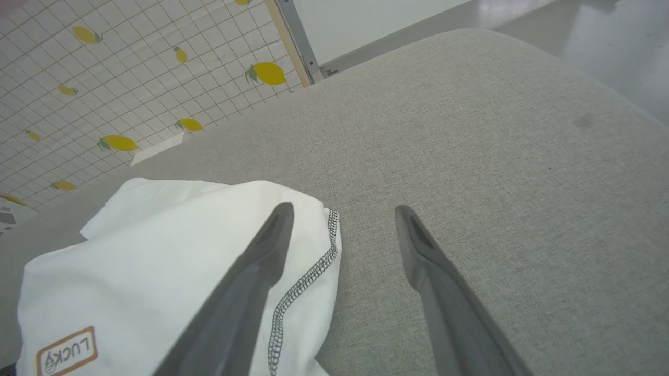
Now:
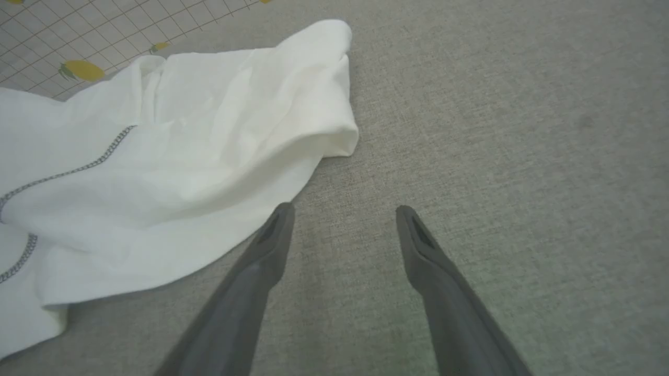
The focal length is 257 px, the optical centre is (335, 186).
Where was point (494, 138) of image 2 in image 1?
[400, 190]
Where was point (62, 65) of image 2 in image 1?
[101, 139]
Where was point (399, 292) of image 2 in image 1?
[349, 274]
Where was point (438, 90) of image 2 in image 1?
[373, 164]
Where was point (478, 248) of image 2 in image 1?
[389, 248]
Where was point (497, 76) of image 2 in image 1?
[405, 154]
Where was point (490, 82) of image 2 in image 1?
[401, 158]
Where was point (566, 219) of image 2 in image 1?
[432, 230]
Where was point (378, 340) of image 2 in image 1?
[339, 298]
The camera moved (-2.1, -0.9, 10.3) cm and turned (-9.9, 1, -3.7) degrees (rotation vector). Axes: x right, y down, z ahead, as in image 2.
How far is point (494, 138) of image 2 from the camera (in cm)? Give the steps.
Same point in image 1: (400, 190)
Lens distortion: small
Without the rotation = (400, 190) rotated by (9.9, -1, 3.7) degrees = (397, 149)
Shift in x = 397 - 494 = -97 px
Pixels from centre = 397 - 335 = 62 px
Depth = (focal length * move right - pixels from centre * move ahead) / shift = (257 * (-2.1) - 62 * 10.3) / (-97) = (-539.7 - 638.6) / (-97) = -1178.3 / (-97) = 12.1 cm
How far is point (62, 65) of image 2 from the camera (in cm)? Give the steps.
Same point in image 1: (101, 139)
Lens distortion: too large to triangulate
Depth: about 67.3 cm
